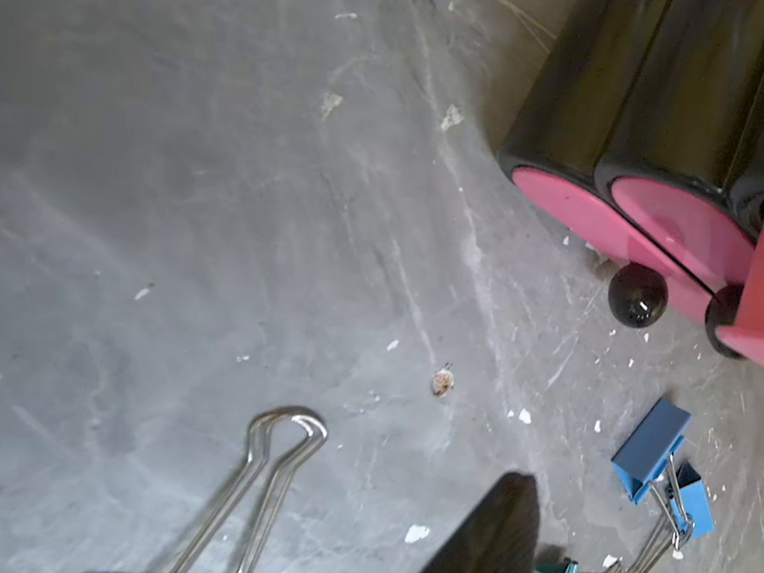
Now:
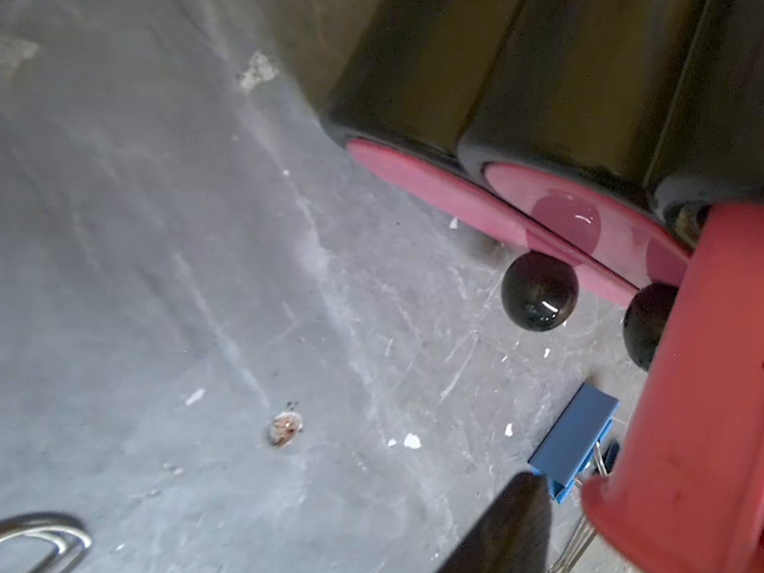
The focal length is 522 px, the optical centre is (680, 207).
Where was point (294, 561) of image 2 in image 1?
[438, 494]
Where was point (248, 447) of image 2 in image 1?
[419, 391]
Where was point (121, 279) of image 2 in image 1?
[363, 252]
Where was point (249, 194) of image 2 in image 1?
[438, 202]
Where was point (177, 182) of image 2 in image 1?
[400, 190]
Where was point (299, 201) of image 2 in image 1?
[467, 211]
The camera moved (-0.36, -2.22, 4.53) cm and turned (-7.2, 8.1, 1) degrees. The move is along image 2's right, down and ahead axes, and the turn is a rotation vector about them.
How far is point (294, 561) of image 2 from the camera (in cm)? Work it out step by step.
Match in image 1: (438, 494)
Lens distortion: small, but non-square pixels can throw off triangulation
Estimated depth ≈ 17.7 cm
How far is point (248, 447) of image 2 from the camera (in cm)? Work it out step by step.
Match in image 1: (419, 391)
Lens distortion: small, but non-square pixels can throw off triangulation
Estimated depth ≈ 16.0 cm
